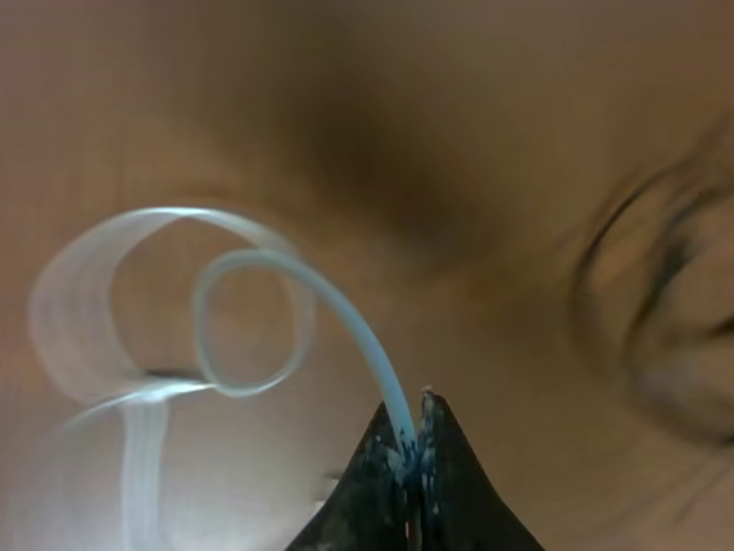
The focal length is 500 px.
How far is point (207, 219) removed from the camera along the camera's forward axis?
0.940 ft

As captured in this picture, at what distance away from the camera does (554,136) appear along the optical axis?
34.0 centimetres

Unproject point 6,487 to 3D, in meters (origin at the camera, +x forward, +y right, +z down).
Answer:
(0.256, -0.177, 0.105)

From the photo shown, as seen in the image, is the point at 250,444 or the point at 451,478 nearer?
the point at 451,478

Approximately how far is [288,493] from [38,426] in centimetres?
13.2

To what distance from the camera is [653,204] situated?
1.163 feet

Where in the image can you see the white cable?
(381, 368)

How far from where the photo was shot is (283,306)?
291 mm

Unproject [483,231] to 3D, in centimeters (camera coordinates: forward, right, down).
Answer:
(32.2, 7.7, -2.9)

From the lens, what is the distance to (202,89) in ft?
0.958

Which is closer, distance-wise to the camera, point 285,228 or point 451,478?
point 451,478

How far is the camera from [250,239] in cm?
29.1

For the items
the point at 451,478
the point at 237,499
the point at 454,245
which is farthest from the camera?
the point at 454,245

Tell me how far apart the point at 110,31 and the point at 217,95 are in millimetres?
65

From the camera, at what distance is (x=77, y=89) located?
278mm

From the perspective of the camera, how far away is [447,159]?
321mm

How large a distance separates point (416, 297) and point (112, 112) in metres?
0.202

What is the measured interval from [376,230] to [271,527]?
180 mm
